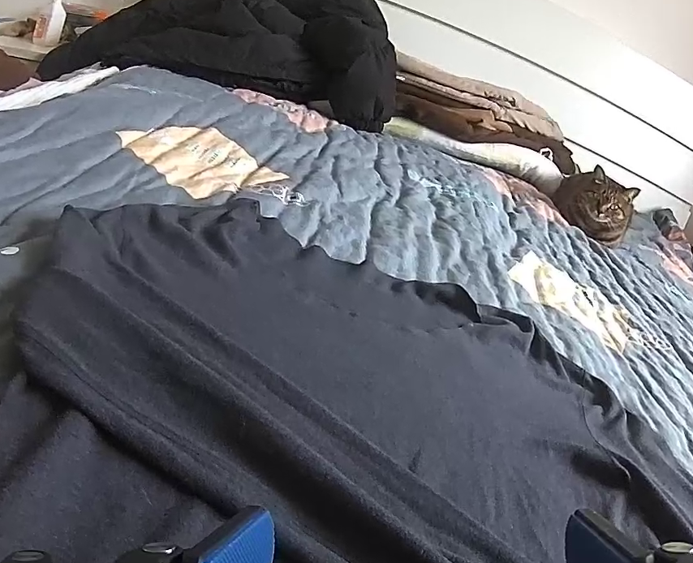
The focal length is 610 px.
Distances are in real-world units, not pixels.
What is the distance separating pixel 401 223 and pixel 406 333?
0.995ft

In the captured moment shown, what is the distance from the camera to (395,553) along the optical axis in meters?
0.271

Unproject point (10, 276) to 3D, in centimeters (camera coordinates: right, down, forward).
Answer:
(-22.6, -1.1, 36.5)

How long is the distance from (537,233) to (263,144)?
505mm

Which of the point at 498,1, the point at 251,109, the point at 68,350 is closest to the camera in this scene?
the point at 68,350

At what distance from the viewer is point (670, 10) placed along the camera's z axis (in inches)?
61.14

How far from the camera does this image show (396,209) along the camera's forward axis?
0.838 meters

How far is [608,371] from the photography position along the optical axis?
0.618 m

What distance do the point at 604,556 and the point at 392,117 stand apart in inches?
51.62

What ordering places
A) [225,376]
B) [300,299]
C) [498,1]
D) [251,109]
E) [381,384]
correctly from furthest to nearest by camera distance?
[498,1], [251,109], [300,299], [381,384], [225,376]

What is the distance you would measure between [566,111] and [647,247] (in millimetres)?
490

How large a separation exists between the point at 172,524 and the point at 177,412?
0.251 ft

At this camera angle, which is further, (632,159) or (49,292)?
(632,159)

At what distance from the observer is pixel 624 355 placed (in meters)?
0.702

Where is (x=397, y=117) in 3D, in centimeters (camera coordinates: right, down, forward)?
(10.8, -37.5, 134.7)

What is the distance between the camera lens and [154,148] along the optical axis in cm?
71.9

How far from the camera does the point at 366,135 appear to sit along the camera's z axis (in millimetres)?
1220

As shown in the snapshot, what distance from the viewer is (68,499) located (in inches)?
9.35

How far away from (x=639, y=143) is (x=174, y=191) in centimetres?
151.8

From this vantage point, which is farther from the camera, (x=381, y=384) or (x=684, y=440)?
(x=684, y=440)

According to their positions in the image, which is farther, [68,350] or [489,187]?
[489,187]

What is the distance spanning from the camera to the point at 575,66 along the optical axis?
159.8 cm

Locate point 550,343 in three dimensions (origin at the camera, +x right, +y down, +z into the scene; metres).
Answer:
(0.202, 0.059, 0.580)
